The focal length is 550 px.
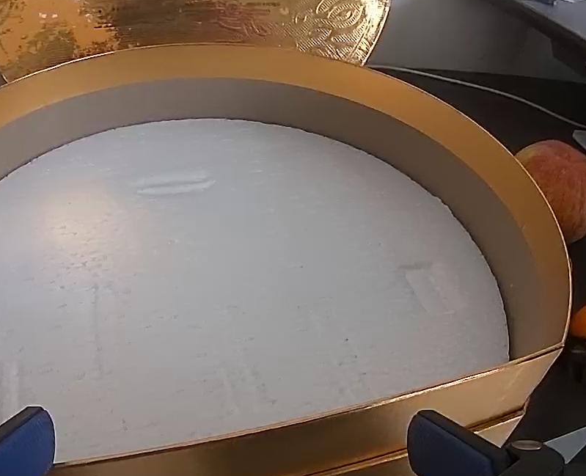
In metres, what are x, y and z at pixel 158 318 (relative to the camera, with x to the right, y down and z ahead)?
(-0.070, 0.041, 0.274)

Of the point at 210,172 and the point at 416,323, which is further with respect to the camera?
the point at 210,172

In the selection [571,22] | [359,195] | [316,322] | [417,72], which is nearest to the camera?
[316,322]

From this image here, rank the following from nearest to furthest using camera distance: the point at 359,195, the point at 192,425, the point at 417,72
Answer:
the point at 192,425
the point at 359,195
the point at 417,72

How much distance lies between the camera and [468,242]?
0.347 metres

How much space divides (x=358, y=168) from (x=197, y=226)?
132 mm

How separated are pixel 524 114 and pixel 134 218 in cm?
45.7

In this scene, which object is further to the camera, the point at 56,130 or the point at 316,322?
the point at 56,130

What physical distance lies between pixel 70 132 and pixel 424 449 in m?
0.356

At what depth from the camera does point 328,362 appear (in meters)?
0.265

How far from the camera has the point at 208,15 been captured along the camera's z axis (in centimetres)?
42.2

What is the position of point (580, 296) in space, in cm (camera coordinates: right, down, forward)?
(20.4, 3.7, 34.6)

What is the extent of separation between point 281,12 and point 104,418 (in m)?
0.352

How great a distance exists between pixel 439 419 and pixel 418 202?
0.259m

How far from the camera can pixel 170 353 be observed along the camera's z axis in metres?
0.258

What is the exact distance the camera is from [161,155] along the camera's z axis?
1.271ft

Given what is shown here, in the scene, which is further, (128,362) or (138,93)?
(138,93)

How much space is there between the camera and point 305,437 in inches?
6.43

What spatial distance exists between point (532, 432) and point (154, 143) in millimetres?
323

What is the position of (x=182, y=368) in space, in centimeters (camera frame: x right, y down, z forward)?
(-5.2, 6.2, 25.1)

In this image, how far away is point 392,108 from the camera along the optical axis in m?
0.383

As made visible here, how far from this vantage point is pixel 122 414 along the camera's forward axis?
0.227 meters

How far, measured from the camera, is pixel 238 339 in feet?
0.883
